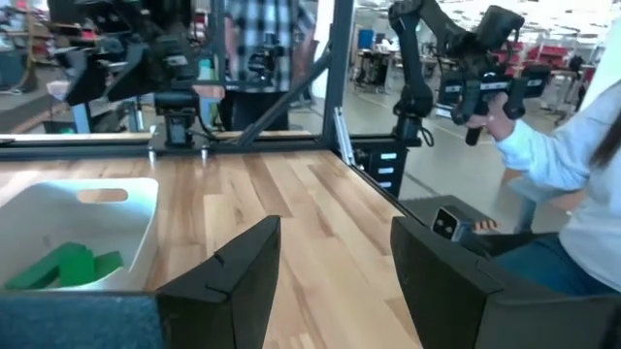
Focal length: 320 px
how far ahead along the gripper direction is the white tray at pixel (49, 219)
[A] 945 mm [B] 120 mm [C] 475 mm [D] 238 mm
D
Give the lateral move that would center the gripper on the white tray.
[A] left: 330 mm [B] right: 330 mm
A
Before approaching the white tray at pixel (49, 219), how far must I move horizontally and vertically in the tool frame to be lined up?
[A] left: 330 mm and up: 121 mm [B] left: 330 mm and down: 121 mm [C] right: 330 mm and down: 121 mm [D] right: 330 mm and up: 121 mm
B
